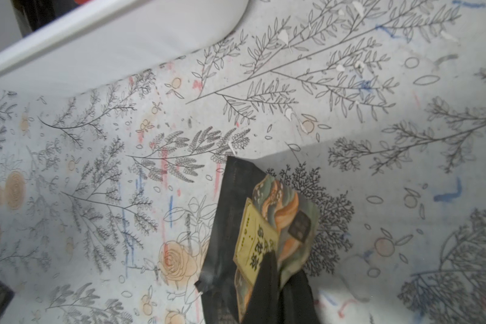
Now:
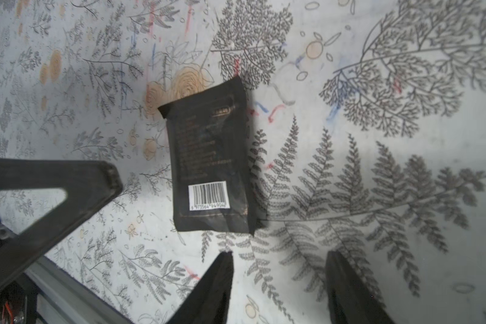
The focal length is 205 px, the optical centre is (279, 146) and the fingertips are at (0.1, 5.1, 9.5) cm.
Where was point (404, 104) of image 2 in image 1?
out of view
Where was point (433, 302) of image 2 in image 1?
out of view
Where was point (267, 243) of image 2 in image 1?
out of view
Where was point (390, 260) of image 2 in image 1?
out of view
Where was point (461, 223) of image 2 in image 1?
out of view
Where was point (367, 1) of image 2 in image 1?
[436, 208]
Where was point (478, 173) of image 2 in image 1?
out of view
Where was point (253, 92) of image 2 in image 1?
[314, 279]
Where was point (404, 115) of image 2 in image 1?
out of view
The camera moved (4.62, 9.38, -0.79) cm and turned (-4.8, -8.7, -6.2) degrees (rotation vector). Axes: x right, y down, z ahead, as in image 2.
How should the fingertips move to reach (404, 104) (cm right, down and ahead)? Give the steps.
Match in image 1: out of view, so can't triangulate
Estimated depth: about 8.9 cm
Right of the camera = (x - centre x) * depth / focal length = (404 - 279) * 8.9 / 205 = 5.4 cm
Down from the camera = (y - centre y) * depth / focal length = (104 - 146) * 8.9 / 205 = -1.8 cm
Offset = (right, down, depth) - fingertips = (5.4, -1.8, 8.9) - (0.1, 5.1, 9.5) = (5.3, -6.9, -0.6) cm
If I closed now, would that point be between the fingertips? no
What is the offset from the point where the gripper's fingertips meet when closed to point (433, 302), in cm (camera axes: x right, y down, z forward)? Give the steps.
Match in image 1: out of view, so can't triangulate
Estimated depth: about 8.2 cm
Right of the camera: about 6.2 cm
Down from the camera: about 5.9 cm
Offset = (right, down, depth) - fingertips = (6.2, 5.9, 8.2) - (0.1, 5.1, 9.5) = (6.1, 0.8, -1.3) cm
If I closed now, would that point be between the fingertips? no
